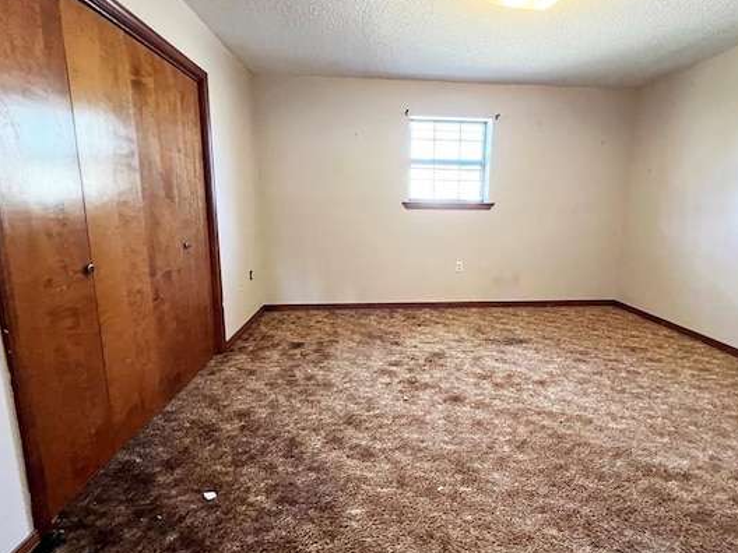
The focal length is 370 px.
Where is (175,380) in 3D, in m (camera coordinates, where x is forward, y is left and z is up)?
(2.30, 1.10, -0.59)

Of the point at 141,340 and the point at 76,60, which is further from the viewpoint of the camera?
the point at 141,340

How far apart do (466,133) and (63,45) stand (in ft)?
10.8

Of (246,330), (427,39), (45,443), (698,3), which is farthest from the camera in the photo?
(246,330)

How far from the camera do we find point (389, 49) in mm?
2823

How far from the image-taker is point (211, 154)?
2647 millimetres

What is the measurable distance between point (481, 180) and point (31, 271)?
3606 mm

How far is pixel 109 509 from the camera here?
1499 mm

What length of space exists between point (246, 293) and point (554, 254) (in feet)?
10.4

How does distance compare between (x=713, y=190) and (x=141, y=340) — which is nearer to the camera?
(x=141, y=340)

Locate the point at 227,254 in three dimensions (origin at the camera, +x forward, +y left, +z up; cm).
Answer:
(299, 108, 18)

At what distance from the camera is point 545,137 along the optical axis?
369 centimetres

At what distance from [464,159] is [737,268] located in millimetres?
2473

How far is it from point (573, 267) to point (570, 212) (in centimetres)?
61

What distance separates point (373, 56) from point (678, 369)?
3.27 meters

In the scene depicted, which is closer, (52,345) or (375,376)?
(52,345)

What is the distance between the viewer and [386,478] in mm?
1578

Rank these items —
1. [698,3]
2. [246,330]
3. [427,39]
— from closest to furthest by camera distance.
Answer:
[698,3] → [427,39] → [246,330]

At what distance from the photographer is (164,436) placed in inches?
76.4

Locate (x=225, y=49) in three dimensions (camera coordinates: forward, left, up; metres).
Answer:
(2.91, 1.10, 1.77)

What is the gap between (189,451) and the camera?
182cm

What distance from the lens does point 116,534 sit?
1.39 m

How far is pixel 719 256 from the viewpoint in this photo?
276 cm
